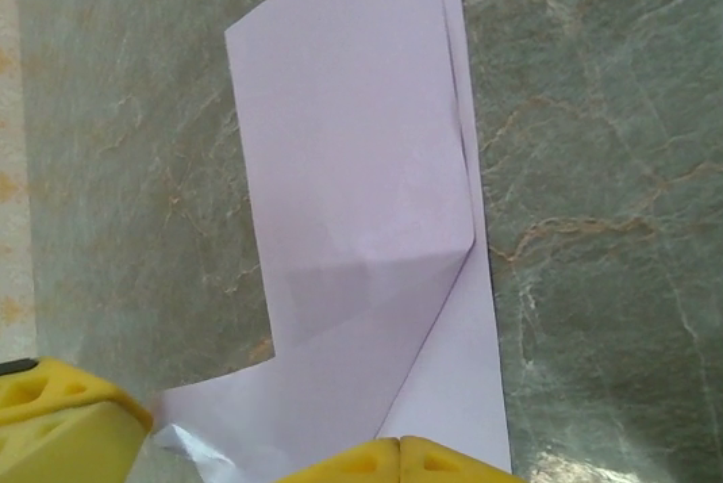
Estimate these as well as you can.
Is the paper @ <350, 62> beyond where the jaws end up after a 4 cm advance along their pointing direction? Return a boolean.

true

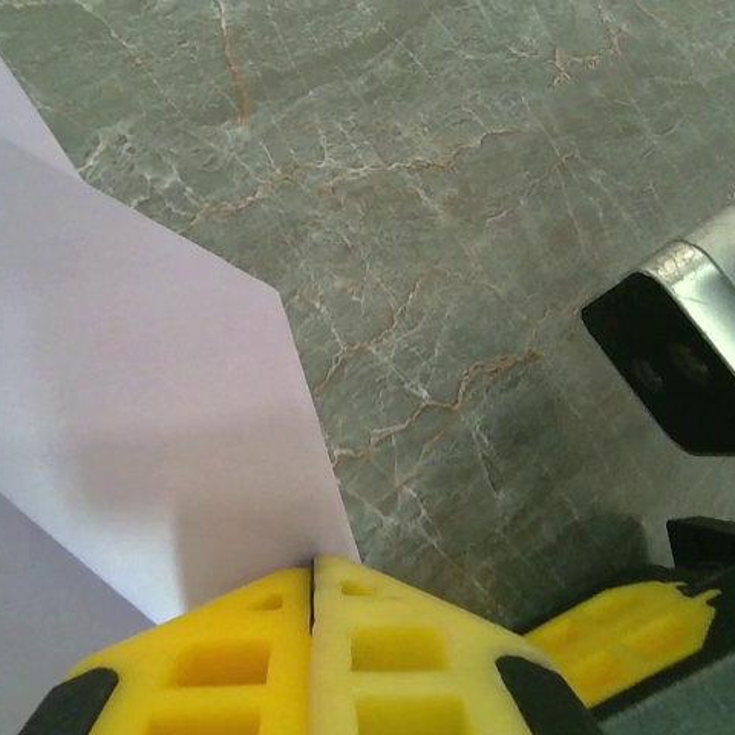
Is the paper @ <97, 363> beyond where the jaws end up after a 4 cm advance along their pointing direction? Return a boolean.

false

